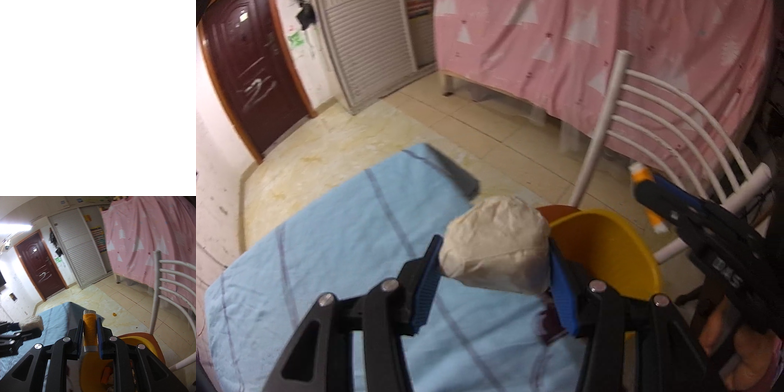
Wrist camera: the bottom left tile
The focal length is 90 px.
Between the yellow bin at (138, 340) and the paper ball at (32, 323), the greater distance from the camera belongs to the yellow bin.
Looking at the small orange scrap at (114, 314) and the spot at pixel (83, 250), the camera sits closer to the small orange scrap at (114, 314).
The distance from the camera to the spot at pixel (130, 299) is 1.39 m.
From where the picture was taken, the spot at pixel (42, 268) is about 2.24 m away.
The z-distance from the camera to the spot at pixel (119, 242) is 1.30 m.
